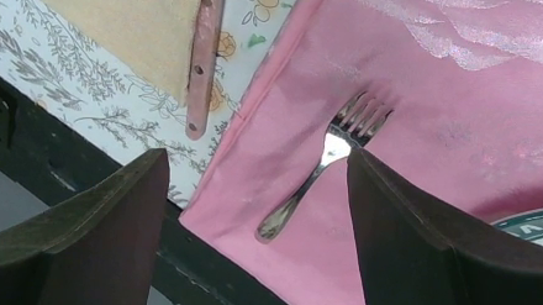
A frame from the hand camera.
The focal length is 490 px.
From the fingertips, the distance to the fork handle at x=273, y=226 comes to 19.6 cm.
